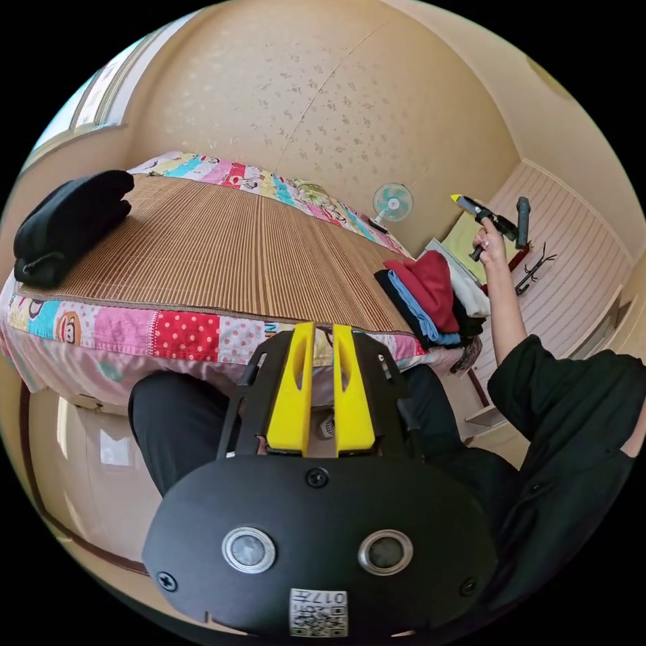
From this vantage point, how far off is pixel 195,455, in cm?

21

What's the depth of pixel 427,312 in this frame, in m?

0.71

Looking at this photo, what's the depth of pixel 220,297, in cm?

38

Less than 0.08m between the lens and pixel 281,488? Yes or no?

Yes.

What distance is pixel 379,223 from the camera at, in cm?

196

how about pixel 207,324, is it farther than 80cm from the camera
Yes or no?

No.

